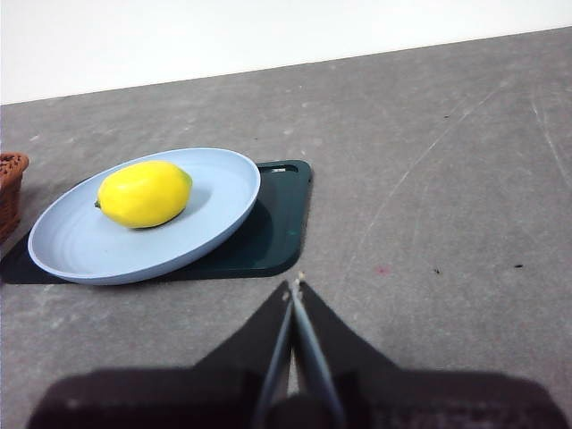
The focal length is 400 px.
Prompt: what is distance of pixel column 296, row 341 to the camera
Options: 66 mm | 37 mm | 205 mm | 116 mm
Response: 116 mm

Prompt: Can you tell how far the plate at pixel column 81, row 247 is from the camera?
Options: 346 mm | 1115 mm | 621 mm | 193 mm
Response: 346 mm

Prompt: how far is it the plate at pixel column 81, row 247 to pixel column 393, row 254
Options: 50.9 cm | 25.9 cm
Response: 25.9 cm

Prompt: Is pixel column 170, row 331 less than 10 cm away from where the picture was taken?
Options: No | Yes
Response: No

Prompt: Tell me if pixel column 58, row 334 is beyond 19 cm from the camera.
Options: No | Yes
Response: Yes

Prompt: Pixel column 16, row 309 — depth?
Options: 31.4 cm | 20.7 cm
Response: 31.4 cm

